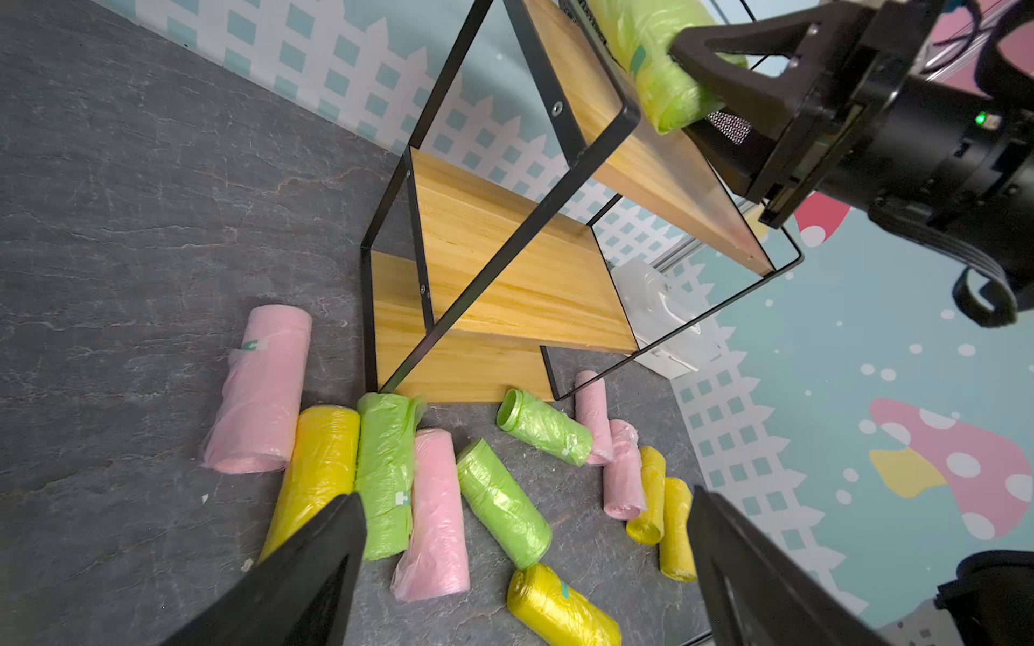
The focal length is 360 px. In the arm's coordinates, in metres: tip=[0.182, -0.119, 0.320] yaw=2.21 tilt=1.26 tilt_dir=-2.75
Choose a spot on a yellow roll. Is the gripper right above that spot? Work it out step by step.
Yellow roll: pixel (554, 611)
Spot straight below the gripper: (288, 603)
Gap right in the picture ≈ 0.239 m
Gap up in the picture ≈ 0.001 m
Picture right, in the arm's axes = (cos(yaw), sin(yaw)) = (cos(2.21), sin(2.21)) = (-0.597, 0.803)
Picture up, in the arm's axes = (-sin(yaw), cos(yaw)) = (-0.803, -0.597)
Move = gap right * picture right + gap up * picture up = 0.239 * (-0.597, 0.803) + 0.001 * (-0.803, -0.597) = (-0.143, 0.191) m
Target = tip + move = (0.182, -0.119) + (-0.143, 0.191) = (0.039, 0.072) m
Length of the move = sqrt((-0.143)^2 + 0.191^2) = 0.239 m
Lined up (within 0.02 m)? 0.239 >= 0.02, so no
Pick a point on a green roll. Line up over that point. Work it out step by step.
Green roll: pixel (493, 494)
Spot straight below the gripper: (288, 603)
Gap right in the picture ≈ 0.159 m
Gap up in the picture ≈ 0.092 m
Picture right, in the arm's axes = (cos(yaw), sin(yaw)) = (cos(2.21), sin(2.21)) = (-0.597, 0.803)
Picture up, in the arm's axes = (-sin(yaw), cos(yaw)) = (-0.803, -0.597)
Move = gap right * picture right + gap up * picture up = 0.159 * (-0.597, 0.803) + 0.092 * (-0.803, -0.597) = (-0.169, 0.073) m
Target = tip + move = (0.182, -0.119) + (-0.169, 0.073) = (0.013, -0.046) m
Length of the move = sqrt((-0.169)^2 + 0.073^2) = 0.184 m
Lined up before moving (within 0.02 m)? 0.184 >= 0.02, so no
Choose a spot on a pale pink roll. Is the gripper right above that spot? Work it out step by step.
Pale pink roll: pixel (432, 570)
Spot straight below the gripper: (288, 603)
Gap right in the picture ≈ 0.100 m
Gap up in the picture ≈ 0.023 m
Picture right, in the arm's axes = (cos(yaw), sin(yaw)) = (cos(2.21), sin(2.21)) = (-0.597, 0.803)
Picture up, in the arm's axes = (-sin(yaw), cos(yaw)) = (-0.803, -0.597)
Move = gap right * picture right + gap up * picture up = 0.100 * (-0.597, 0.803) + 0.023 * (-0.803, -0.597) = (-0.078, 0.067) m
Target = tip + move = (0.182, -0.119) + (-0.078, 0.067) = (0.104, -0.052) m
Length of the move = sqrt((-0.078)^2 + 0.067^2) = 0.103 m
Lined up (within 0.02 m)? 0.103 >= 0.02, so no
